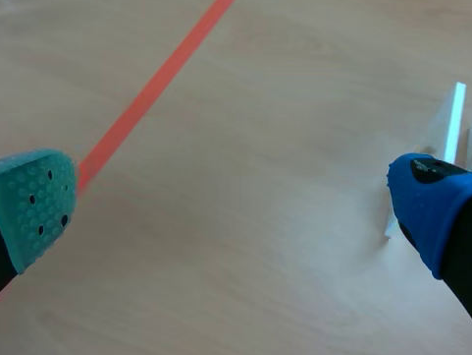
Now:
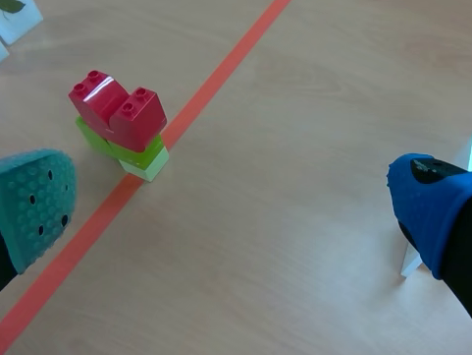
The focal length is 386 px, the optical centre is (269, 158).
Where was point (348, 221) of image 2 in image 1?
[330, 183]
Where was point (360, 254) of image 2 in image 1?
[343, 216]
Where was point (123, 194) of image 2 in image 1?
[94, 163]
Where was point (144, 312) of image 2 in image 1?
[120, 282]
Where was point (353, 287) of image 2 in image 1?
[336, 250]
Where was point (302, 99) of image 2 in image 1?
[282, 60]
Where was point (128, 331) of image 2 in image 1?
[103, 303]
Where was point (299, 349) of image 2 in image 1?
[281, 314]
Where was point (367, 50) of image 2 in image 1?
[349, 7]
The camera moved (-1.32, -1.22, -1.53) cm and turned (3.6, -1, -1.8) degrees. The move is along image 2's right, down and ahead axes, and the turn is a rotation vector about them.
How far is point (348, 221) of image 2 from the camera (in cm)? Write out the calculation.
Same point in image 1: (330, 183)
Lens distortion: small
Corrected for the turn = (330, 183) rotated by (-3.6, 1, 1.8) degrees = (336, 210)
Shift in x = 336 - 348 = -12 px
Pixels from centre = 336 - 269 = 67 px
Depth = (focal length * move right - pixels from centre * move ahead) / shift = (386 * (-1.32) - 67 * (-1.53)) / (-12) = (-509.52 - (-102.51)) / (-12) = -407.01 / (-12) = 33.9 cm
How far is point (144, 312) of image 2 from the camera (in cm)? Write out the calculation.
Same point in image 1: (120, 282)
Lens distortion: small
Corrected for the turn = (120, 282) rotated by (-3.6, 1, 1.8) degrees = (120, 304)
Shift in x = 120 - 144 = -24 px
Pixels from centre = 120 - 269 = -149 px
Depth = (focal length * move right - pixels from centre * move ahead) / shift = (386 * (-1.32) - (-149) * (-1.53)) / (-24) = (-509.52 - 227.97) / (-24) = -737.49 / (-24) = 30.7 cm
